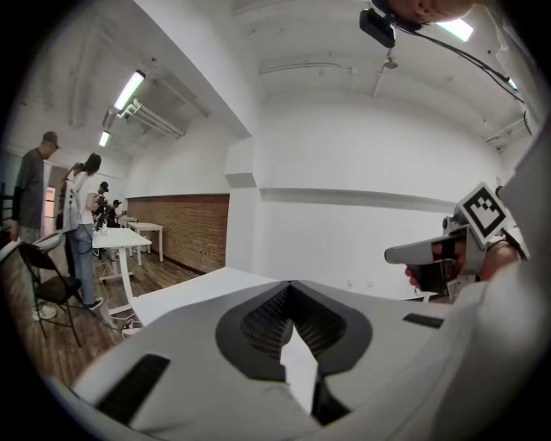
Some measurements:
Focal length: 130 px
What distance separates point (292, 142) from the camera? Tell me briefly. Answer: Somewhere near 1.47 meters.
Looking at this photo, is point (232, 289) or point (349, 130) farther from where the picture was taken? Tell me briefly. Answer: point (349, 130)
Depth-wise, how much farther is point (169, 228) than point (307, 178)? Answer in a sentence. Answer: Point (169, 228) is farther by 0.66 meters.
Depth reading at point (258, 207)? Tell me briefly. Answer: Looks like 1.57 meters.
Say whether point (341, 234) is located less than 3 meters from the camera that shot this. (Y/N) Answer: Y.
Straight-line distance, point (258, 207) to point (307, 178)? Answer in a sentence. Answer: I get 0.67 meters.
